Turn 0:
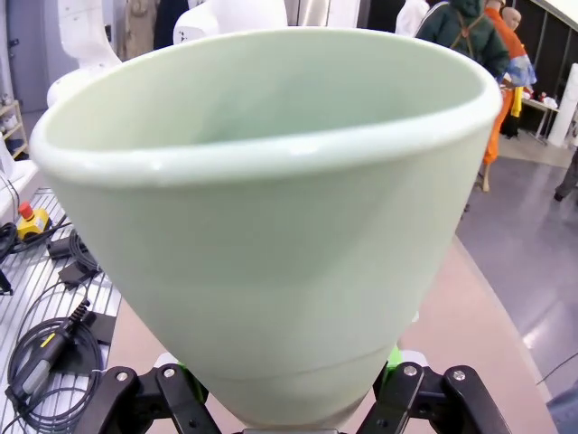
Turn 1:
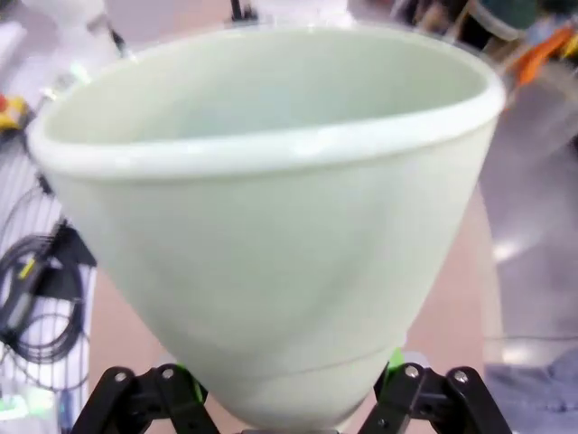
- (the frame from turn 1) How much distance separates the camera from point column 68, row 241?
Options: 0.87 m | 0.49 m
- 0.49 m
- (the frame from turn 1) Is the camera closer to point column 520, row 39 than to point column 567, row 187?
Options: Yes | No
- Yes
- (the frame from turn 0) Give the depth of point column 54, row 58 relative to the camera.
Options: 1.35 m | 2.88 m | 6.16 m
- 2.88 m
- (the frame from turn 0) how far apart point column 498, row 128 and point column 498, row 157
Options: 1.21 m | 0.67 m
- 1.21 m
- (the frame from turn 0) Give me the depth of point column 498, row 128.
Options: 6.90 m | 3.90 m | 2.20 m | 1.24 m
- 2.20 m
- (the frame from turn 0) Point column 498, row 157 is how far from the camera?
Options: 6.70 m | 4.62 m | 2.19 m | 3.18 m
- 3.18 m
